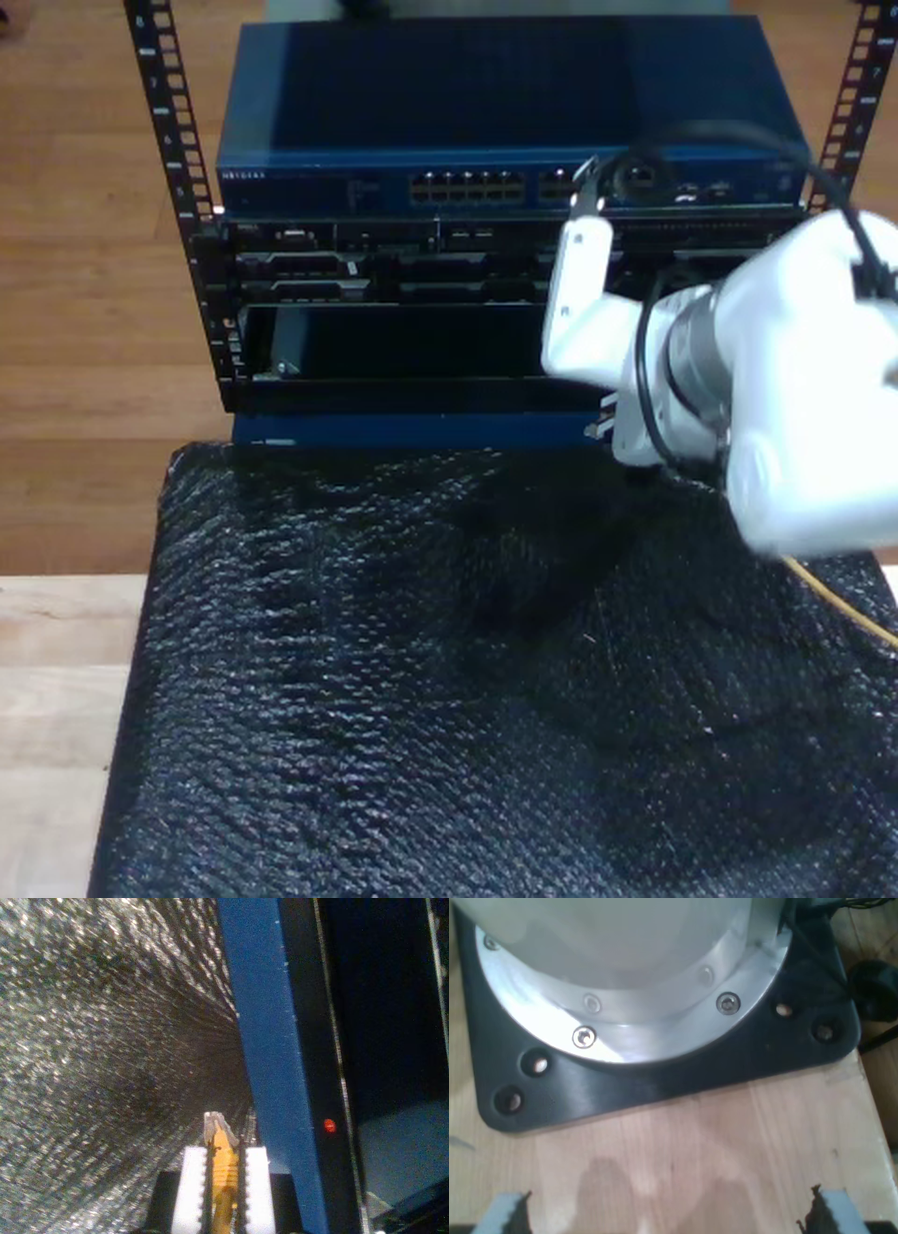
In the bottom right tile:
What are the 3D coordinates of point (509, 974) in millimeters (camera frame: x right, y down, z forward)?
(-62, -35, 186)

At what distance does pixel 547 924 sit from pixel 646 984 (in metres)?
0.048

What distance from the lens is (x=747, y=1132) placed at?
0.598ft

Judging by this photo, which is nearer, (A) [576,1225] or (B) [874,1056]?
(A) [576,1225]

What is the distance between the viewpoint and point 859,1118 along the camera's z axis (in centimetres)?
18.0

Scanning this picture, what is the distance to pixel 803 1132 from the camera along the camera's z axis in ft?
0.592

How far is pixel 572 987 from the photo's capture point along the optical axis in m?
0.155

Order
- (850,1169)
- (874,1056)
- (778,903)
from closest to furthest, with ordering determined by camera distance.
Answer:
1. (778,903)
2. (850,1169)
3. (874,1056)

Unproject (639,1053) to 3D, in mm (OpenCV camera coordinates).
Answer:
(-12, -5, 176)

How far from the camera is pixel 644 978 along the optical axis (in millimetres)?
150

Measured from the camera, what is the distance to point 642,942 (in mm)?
126

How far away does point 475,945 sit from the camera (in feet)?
0.666

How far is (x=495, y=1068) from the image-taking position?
191mm

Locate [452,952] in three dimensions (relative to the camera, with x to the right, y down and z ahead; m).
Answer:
(-0.094, -0.048, 0.211)

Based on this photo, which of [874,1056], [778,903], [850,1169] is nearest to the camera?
[778,903]

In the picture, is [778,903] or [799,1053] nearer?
[778,903]

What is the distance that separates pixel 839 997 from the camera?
186 millimetres

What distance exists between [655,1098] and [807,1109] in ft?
0.189

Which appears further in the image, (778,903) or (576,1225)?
(576,1225)

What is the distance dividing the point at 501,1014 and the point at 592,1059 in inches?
1.81

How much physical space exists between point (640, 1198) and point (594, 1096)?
42 millimetres

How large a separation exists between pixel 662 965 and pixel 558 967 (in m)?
0.031

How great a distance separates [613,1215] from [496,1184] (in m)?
0.047
